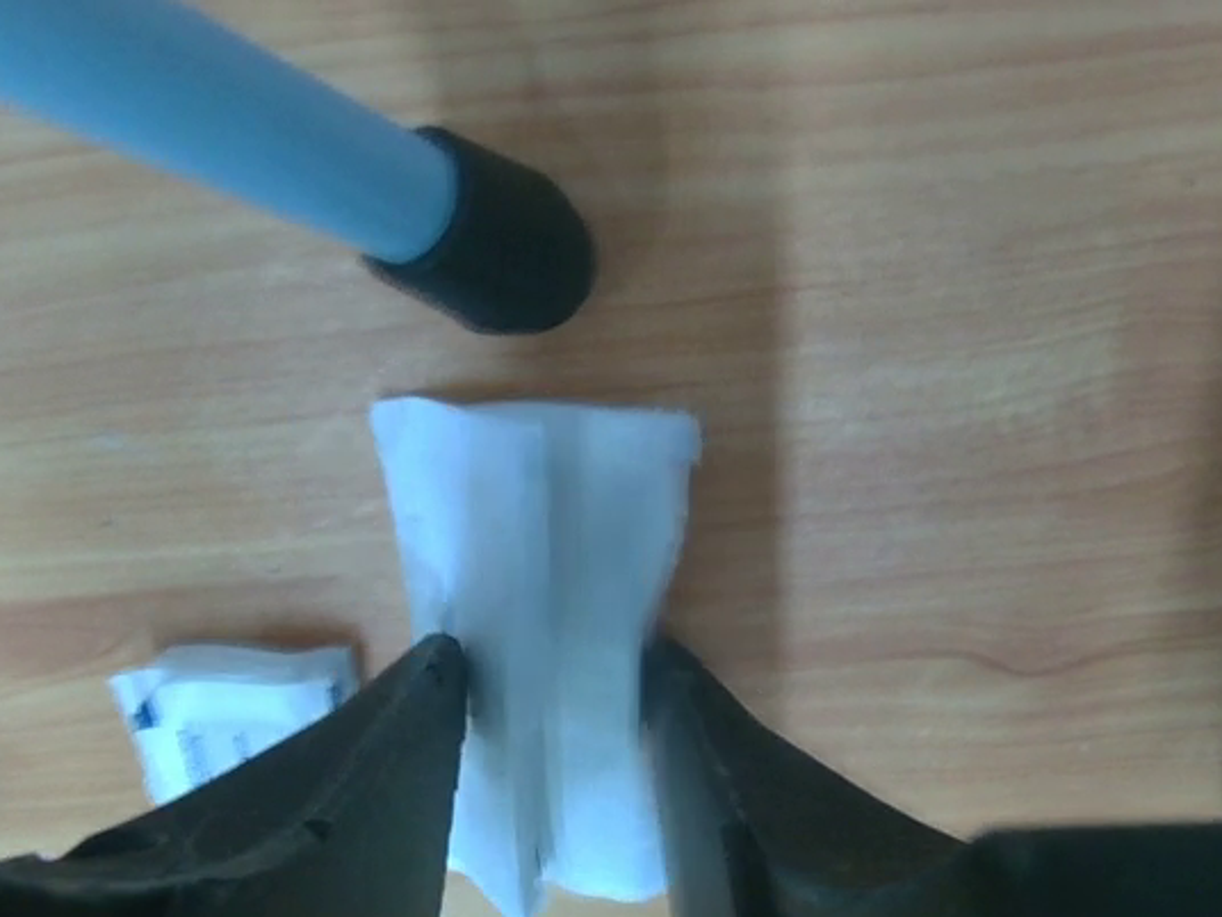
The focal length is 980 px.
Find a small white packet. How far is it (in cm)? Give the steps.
Pixel: (217, 701)
Edge pixels: (136, 741), (331, 648)
Size in the image = sqrt((331 - 136)^2 + (741 - 648)^2) = 216 px
Physical size ≈ 3.3 cm
Distance from the camera = focal length * physical size / size in the image = 980 * 3.3 / 216 = 15.0 cm
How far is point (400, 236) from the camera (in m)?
0.10
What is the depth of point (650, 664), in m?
0.14
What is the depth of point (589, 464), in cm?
13.3
